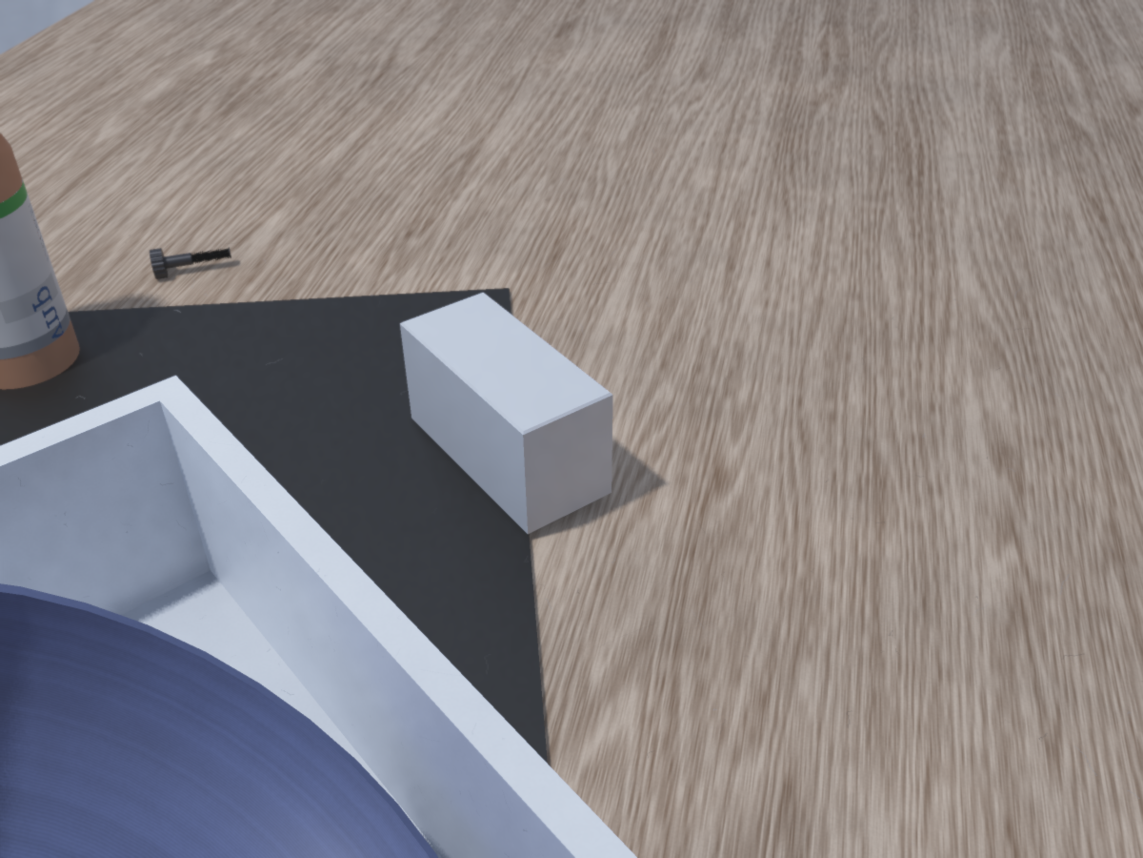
**Guess how far the box at pixel (x=510, y=410) is from the lens.
A) 14.9 inches
B) 7.6 inches**
A

**Length of the straight line joining the spot at pixel (x=830, y=199) and the box at pixel (x=510, y=410)?
A) 11.8 inches
B) 7.7 inches**
A

**farther from camera: the spot at pixel (x=477, y=678) than the bolt at pixel (x=182, y=259)?
A) No
B) Yes**
A

**Give the depth of the spot at pixel (x=129, y=684) relative to the camera.
A) 5.5 inches
B) 10.4 inches**
B

**Which has more distance from the camera: the spot at pixel (x=468, y=577) or the spot at pixel (x=377, y=846)?
A) the spot at pixel (x=468, y=577)
B) the spot at pixel (x=377, y=846)**
A

